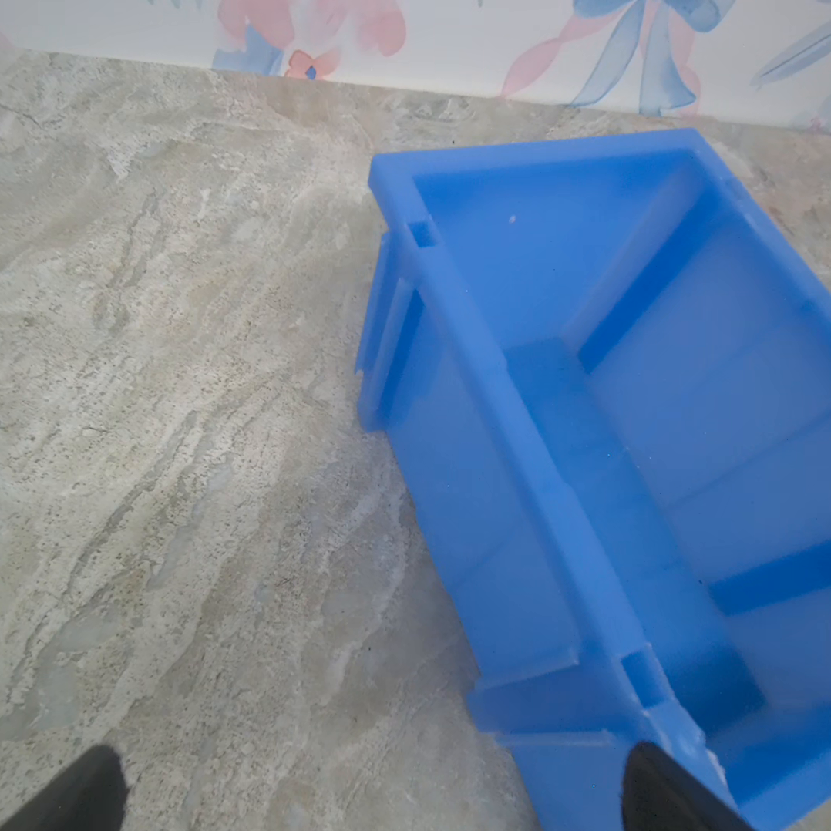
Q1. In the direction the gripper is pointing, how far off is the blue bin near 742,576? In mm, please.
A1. 130 millimeters ahead.

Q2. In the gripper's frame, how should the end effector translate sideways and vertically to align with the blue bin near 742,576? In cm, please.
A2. Go 17.3 centimeters right and 5.9 centimeters down.

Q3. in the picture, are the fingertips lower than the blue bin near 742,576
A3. Yes.

